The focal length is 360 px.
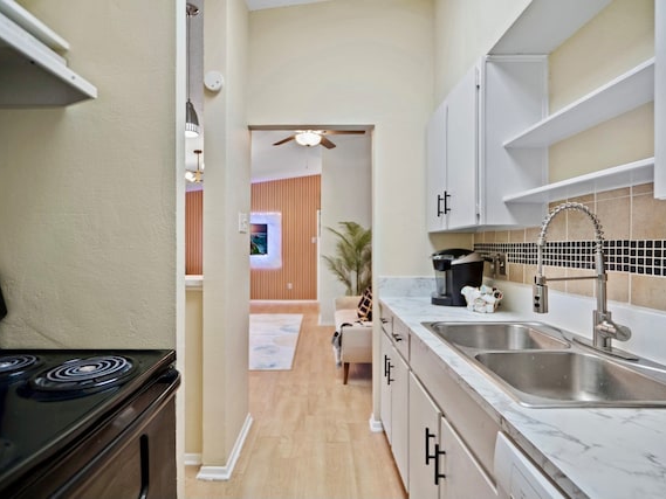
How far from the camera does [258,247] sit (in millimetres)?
8671

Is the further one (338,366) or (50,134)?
(338,366)

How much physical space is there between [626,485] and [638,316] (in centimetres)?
83

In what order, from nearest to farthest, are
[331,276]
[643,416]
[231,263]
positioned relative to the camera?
1. [643,416]
2. [231,263]
3. [331,276]

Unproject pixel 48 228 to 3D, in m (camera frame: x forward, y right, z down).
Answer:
(1.03, -0.83, -0.06)

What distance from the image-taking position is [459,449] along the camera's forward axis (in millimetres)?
1068

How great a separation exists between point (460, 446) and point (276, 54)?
2.53 metres

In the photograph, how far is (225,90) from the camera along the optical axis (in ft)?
6.51

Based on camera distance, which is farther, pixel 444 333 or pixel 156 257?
pixel 444 333

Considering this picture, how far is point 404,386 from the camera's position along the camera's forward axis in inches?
69.8

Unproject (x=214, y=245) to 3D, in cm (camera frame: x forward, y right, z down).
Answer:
(197, -65, -2)

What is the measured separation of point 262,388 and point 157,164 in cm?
263

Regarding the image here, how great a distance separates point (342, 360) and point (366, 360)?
0.22 meters

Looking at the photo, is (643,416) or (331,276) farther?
(331,276)

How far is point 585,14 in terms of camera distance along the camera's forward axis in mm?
1424

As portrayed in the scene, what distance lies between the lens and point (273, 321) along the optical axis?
6307mm

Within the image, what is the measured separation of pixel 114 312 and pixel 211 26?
172 cm

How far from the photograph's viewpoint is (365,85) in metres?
2.55

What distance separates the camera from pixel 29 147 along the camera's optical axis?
1030 millimetres

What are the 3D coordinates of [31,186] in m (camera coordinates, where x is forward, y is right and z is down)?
(1.03, -0.89, -0.19)

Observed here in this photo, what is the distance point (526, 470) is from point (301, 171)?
25.8 ft

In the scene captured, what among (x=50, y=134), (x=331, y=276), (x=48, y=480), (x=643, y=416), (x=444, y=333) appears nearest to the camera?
(x=48, y=480)

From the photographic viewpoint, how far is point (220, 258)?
77.7 inches
